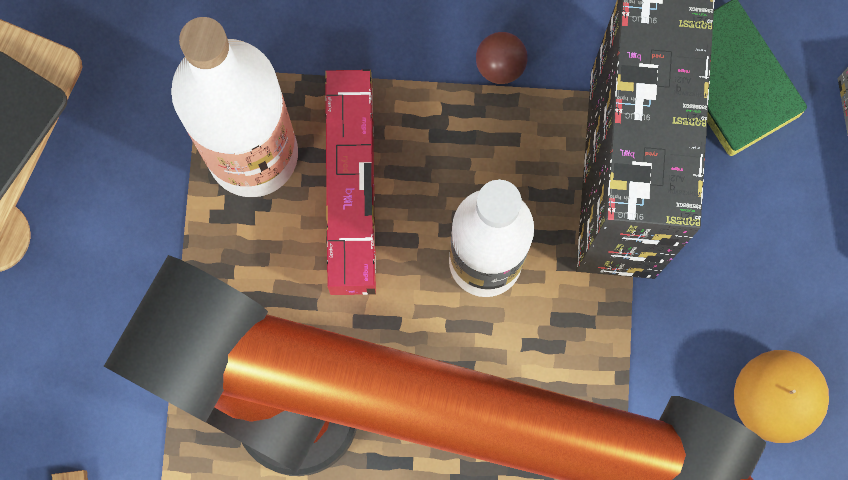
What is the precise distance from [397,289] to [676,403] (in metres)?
0.288

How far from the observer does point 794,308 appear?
1.280m

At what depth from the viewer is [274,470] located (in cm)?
122.1

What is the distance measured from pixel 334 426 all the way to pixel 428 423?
0.232 metres

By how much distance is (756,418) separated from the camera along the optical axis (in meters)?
1.210

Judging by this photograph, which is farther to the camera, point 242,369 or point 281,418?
point 281,418

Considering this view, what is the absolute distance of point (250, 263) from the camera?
128.4 cm

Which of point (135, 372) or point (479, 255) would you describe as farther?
point (479, 255)

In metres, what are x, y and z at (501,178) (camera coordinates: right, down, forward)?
(0.064, -0.051, 1.297)

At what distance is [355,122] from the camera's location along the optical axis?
1258mm

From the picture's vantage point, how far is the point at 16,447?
4.126 ft

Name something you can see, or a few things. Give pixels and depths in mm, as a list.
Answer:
- bottle [233, 110]: 1086 mm

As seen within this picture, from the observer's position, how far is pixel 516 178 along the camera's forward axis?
4.256 feet

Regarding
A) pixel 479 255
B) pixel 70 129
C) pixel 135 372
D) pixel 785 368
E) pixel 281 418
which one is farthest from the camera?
pixel 70 129

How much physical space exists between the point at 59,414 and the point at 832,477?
0.622 m

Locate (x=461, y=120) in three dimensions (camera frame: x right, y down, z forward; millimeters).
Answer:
(31, -100, 1307)

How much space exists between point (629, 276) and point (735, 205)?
4.25 inches

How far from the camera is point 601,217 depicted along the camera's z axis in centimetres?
110.6
